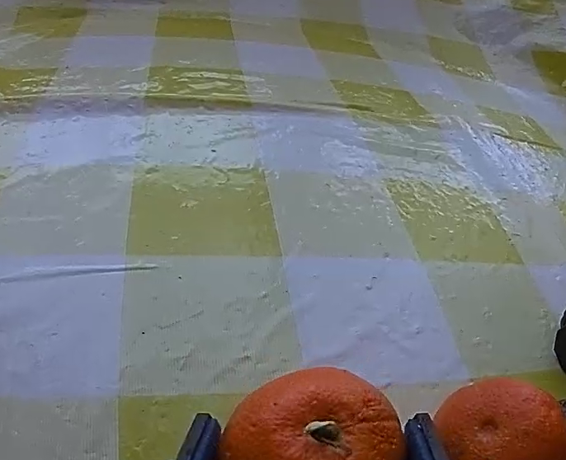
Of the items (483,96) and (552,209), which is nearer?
(552,209)

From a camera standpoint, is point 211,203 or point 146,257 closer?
point 146,257

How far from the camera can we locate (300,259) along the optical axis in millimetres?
189

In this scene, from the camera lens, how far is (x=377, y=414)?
0.343 ft

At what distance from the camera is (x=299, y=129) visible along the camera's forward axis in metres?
0.261

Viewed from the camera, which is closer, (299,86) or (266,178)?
(266,178)

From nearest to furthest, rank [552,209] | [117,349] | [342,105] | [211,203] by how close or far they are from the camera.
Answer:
[117,349], [211,203], [552,209], [342,105]

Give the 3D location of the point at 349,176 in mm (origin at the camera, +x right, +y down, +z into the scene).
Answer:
(31, -25, 238)

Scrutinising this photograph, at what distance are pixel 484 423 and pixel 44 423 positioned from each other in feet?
0.387

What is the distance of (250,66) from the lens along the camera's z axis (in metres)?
0.315

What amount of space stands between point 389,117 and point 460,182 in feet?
0.215

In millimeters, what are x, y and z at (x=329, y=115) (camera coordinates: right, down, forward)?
(25, -65, 281)

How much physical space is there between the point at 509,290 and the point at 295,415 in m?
0.135

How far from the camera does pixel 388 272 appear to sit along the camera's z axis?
0.631ft

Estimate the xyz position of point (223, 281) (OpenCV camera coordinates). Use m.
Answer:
(-0.021, 0.017, 0.174)

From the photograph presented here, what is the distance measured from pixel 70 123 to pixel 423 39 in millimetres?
315

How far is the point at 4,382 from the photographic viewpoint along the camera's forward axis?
0.423 ft

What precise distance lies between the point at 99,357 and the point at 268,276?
66 millimetres

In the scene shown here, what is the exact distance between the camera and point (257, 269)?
0.594 feet

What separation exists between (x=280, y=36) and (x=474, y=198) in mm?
204

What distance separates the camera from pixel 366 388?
110mm

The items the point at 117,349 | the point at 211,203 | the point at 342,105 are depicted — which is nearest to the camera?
the point at 117,349

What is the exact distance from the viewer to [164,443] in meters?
0.126
